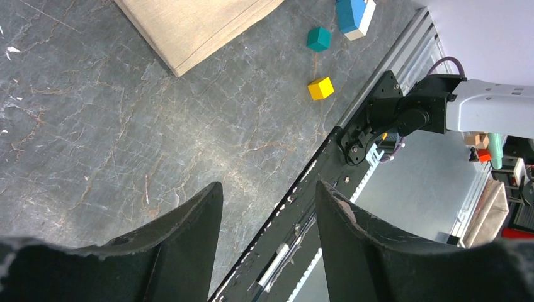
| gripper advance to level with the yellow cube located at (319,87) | 25.4 cm |
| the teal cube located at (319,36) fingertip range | 32.5 cm |
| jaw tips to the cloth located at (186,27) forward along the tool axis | 23.1 cm |
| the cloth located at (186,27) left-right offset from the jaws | 9.5 cm left |
